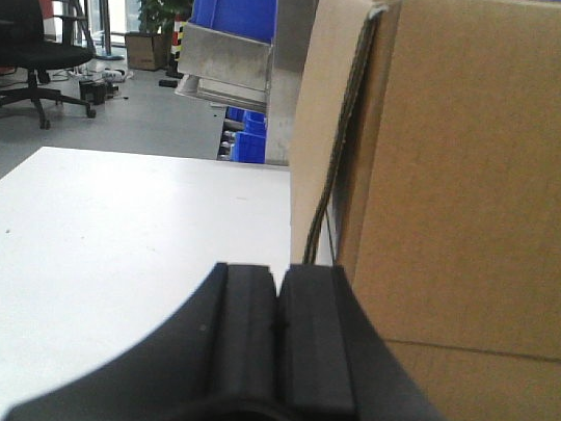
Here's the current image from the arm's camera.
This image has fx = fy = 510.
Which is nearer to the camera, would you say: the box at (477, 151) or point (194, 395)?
point (194, 395)
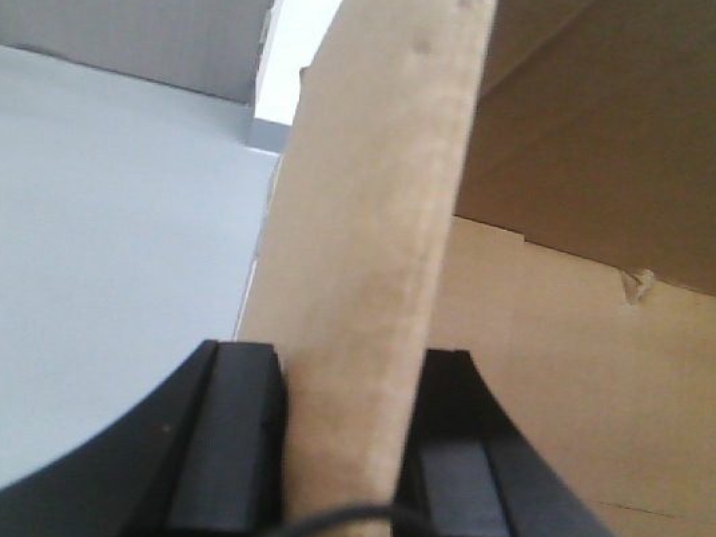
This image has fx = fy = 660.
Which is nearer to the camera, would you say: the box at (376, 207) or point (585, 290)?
box at (376, 207)
